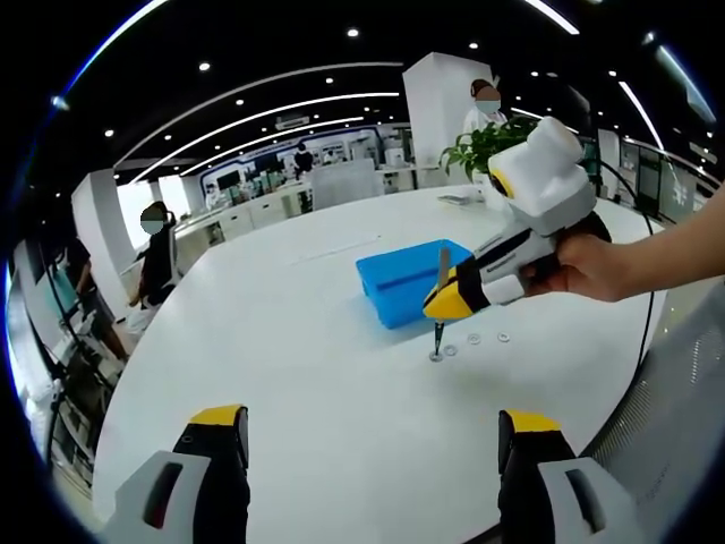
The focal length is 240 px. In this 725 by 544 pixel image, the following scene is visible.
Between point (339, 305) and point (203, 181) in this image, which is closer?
point (339, 305)

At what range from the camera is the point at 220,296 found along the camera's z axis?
47.8 centimetres

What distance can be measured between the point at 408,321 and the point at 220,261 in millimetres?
720

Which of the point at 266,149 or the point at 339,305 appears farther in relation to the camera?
the point at 266,149

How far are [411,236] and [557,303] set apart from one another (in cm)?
37.6

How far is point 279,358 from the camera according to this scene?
0.293 meters

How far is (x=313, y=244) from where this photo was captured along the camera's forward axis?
0.644 metres

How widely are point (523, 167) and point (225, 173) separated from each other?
6232 mm

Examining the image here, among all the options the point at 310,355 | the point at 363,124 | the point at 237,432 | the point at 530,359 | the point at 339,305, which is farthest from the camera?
the point at 363,124

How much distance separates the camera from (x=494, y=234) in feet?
1.734

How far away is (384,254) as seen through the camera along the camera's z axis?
37.8cm

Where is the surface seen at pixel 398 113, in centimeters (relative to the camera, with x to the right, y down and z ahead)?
(58.4, -436.6, 459.8)

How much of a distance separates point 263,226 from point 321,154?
10.782 ft

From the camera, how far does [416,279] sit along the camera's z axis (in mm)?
393

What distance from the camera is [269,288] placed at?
46.6cm

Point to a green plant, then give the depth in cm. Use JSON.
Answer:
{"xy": [482, 149], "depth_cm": 58.3}

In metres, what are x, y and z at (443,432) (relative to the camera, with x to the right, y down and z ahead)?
(0.062, 0.125, 0.182)

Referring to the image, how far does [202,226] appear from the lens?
7.818 ft
